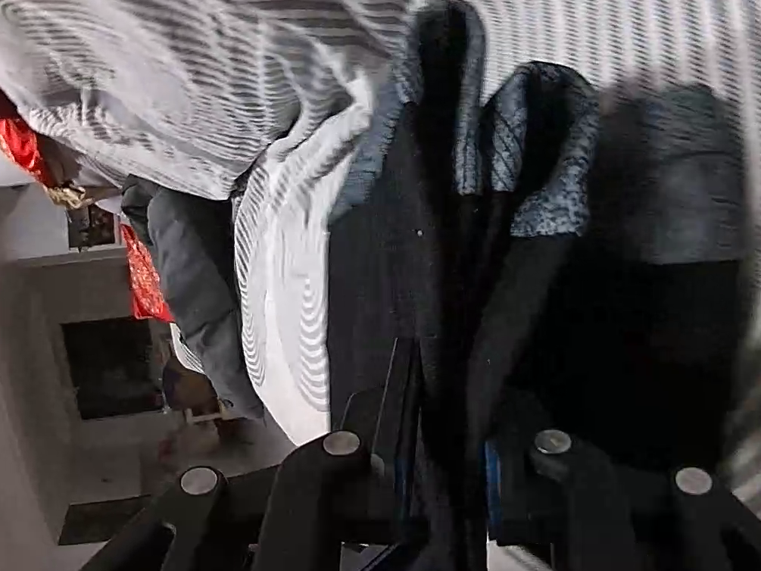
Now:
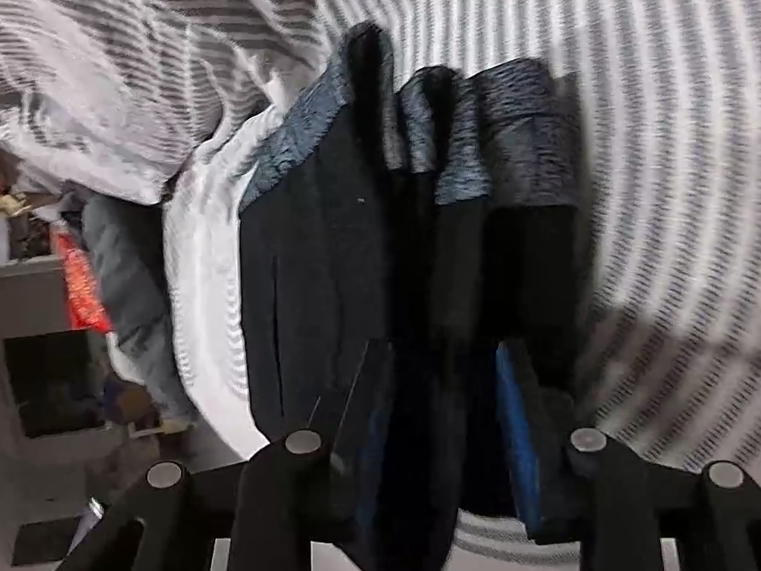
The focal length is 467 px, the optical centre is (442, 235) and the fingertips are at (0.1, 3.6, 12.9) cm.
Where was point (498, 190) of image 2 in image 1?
[670, 241]
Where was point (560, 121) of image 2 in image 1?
[733, 159]
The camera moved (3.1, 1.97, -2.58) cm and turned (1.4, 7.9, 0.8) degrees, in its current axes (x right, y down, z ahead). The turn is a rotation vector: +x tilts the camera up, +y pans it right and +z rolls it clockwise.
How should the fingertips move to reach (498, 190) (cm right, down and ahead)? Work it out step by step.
Match in image 1: (670, 241)
Lens distortion: too large to triangulate
Depth ~ 15.8 cm
Right of the camera = (x - centre x) * depth / focal length = (498 - 442) * 15.8 / 467 = 1.9 cm
Down from the camera = (y - centre y) * depth / focal length = (190 - 235) * 15.8 / 467 = -1.5 cm
From the fingertips = (right, down, depth) - fingertips = (1.9, -1.5, 15.8) - (0.1, 3.6, 12.9) = (1.8, -5.1, 2.9) cm
Between the fingers? no
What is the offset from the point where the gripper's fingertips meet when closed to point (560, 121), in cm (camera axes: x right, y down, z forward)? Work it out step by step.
Match in image 1: (733, 159)
Lens distortion: too large to triangulate
Depth ~ 16.6 cm
Right of the camera ~ 4.4 cm
Down from the camera ~ -4.2 cm
From the fingertips = (right, down, depth) - fingertips = (4.4, -4.2, 16.6) - (0.1, 3.6, 12.9) = (4.3, -7.8, 3.7) cm
Between the fingers? no
